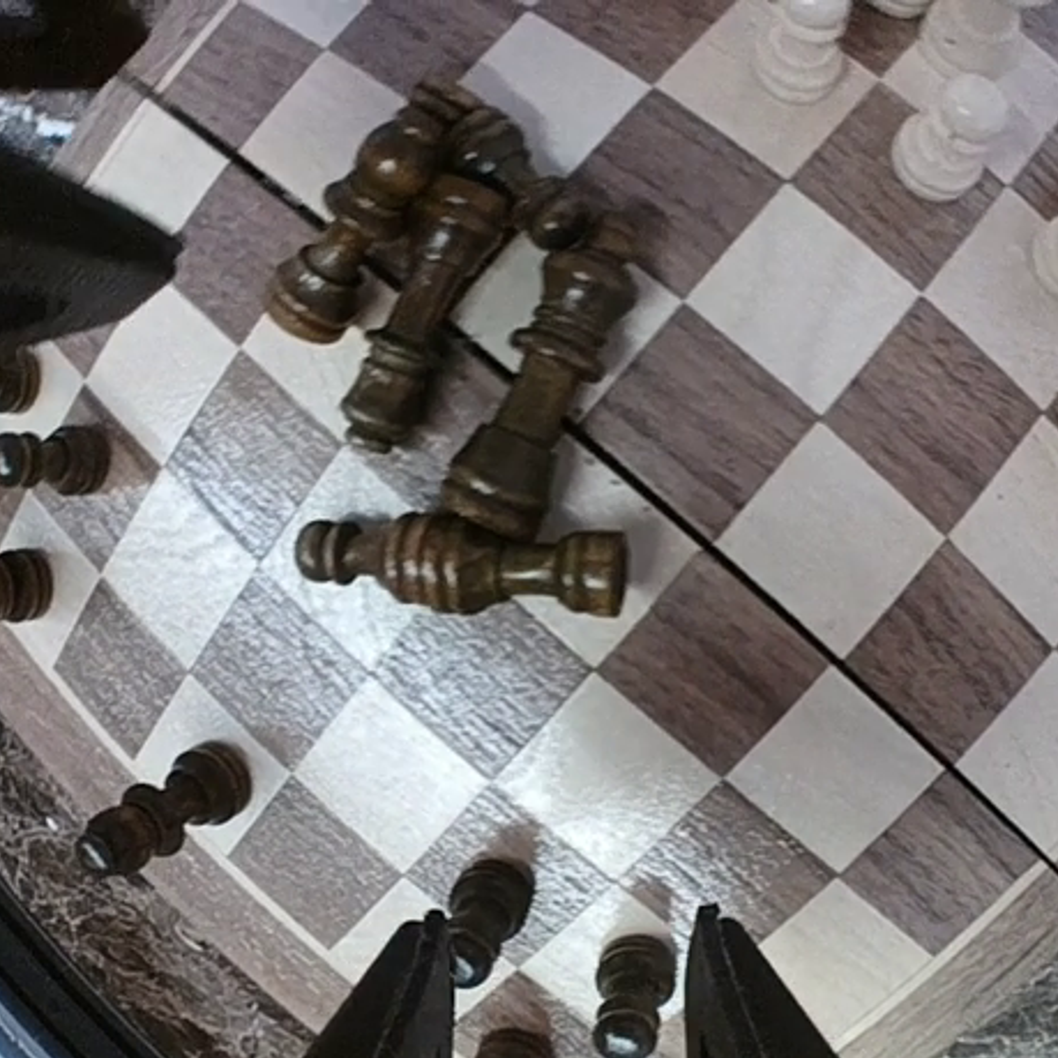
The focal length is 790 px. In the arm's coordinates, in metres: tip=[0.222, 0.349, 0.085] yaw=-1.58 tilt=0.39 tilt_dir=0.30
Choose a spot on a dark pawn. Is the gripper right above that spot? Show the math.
Dark pawn: at (206, 789)
Where the gripper would land: (602, 817)
Error right in the picture ≈ -0.077 m
Error up in the picture ≈ 0.003 m
Picture right, in the arm's axes = (cos(yaw), sin(yaw)) = (cos(-1.58), sin(-1.58)) = (-0.009, -1.000)
Picture up, in the arm's axes = (-sin(yaw), cos(yaw)) = (1.000, -0.009)
Move = error right × picture right + error up × picture up = -0.077 × (-0.009, -1.000) + 0.003 × (1.000, -0.009) = (0.004, 0.077) m
New position = tip + move = (0.222, 0.349) + (0.004, 0.077) = (0.226, 0.426) m
Length of the move = √(0.004² + 0.077²) = 0.077 m
Lined up (within 0.02 m)? 0.077 ≥ 0.02, so no
